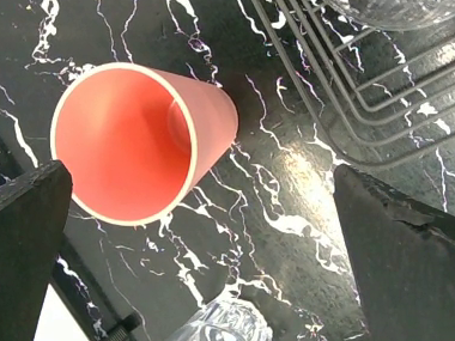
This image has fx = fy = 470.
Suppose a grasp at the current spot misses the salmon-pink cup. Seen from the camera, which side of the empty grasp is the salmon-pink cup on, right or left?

left

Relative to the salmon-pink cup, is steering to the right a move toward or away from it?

away from

